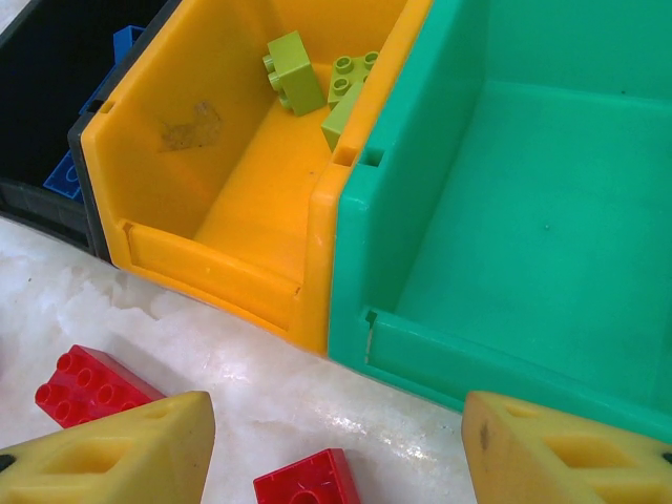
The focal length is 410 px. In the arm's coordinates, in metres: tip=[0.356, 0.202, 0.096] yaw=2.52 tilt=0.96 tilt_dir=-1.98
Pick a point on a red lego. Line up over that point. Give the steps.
Red lego: pixel (89, 387)
Where the gripper would land: (397, 436)
Gap right in the image ≈ -0.138 m
Gap up in the image ≈ 0.021 m
Image right, in the arm's axes = (cos(yaw), sin(yaw)) = (cos(2.52), sin(2.52)) = (-0.813, 0.582)
Image up, in the arm's axes = (-sin(yaw), cos(yaw)) = (-0.582, -0.813)
Move = gap right × image right + gap up × image up = -0.138 × (-0.813, 0.582) + 0.021 × (-0.582, -0.813) = (0.100, -0.097) m
Goal = tip + move = (0.356, 0.202) + (0.100, -0.097) = (0.456, 0.105) m
Distance to move = √(0.100² + (-0.097)²) = 0.139 m
Lined up before moving (within 0.02 m)? 0.139 ≥ 0.02, so no
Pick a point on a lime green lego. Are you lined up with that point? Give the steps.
Lime green lego: pixel (292, 78)
Where the gripper would land: (397, 436)
Gap right in the image ≈ -0.040 m
Gap up in the image ≈ 0.177 m
Image right, in the arm's axes = (cos(yaw), sin(yaw)) = (cos(2.52), sin(2.52)) = (-0.813, 0.582)
Image up, in the arm's axes = (-sin(yaw), cos(yaw)) = (-0.582, -0.813)
Move = gap right × image right + gap up × image up = -0.040 × (-0.813, 0.582) + 0.177 × (-0.582, -0.813) = (-0.070, -0.167) m
Goal = tip + move = (0.356, 0.202) + (-0.070, -0.167) = (0.286, 0.035) m
Distance to move = √((-0.070)² + (-0.167)²) = 0.181 m
Lined up (within 0.02 m)? 0.181 ≥ 0.02, so no
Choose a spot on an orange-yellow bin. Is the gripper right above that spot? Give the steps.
Orange-yellow bin: pixel (217, 186)
Where the gripper would land: (397, 436)
Gap right in the image ≈ -0.092 m
Gap up in the image ≈ 0.132 m
Image right, in the arm's axes = (cos(yaw), sin(yaw)) = (cos(2.52), sin(2.52)) = (-0.813, 0.582)
Image up, in the arm's axes = (-sin(yaw), cos(yaw)) = (-0.582, -0.813)
Move = gap right × image right + gap up × image up = -0.092 × (-0.813, 0.582) + 0.132 × (-0.582, -0.813) = (-0.002, -0.161) m
Goal = tip + move = (0.356, 0.202) + (-0.002, -0.161) = (0.354, 0.041) m
Distance to move = √((-0.002)² + (-0.161)²) = 0.161 m
Lined up (within 0.02 m)? 0.161 ≥ 0.02, so no
